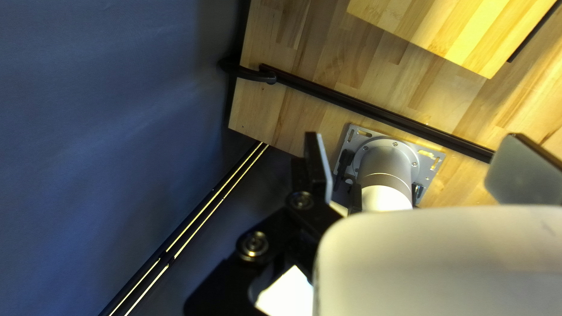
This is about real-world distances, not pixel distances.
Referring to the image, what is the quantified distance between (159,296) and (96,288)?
13.9 cm

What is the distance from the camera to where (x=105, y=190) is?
17.15 inches

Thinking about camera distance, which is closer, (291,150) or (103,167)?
(103,167)

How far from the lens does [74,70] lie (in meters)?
0.320

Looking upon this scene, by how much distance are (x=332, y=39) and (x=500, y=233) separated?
20.80 inches

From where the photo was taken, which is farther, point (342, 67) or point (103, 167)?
point (342, 67)

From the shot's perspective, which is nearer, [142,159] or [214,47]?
[142,159]

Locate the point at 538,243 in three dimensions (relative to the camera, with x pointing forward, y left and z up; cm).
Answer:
(6.8, -5.7, -2.0)

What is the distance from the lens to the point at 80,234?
1.387 ft

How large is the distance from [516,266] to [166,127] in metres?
0.519

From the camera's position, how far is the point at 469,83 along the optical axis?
20.30 inches

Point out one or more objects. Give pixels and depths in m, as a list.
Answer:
- chest (448, 31): 0.355 m

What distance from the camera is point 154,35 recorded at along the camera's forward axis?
0.410 m

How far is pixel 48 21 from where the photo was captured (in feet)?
0.908

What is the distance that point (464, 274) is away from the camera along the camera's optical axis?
6.2 cm

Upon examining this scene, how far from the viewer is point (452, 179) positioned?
59.6 centimetres

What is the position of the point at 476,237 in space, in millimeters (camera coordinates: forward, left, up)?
(70, -45, -20)

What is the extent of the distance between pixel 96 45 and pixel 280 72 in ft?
1.115
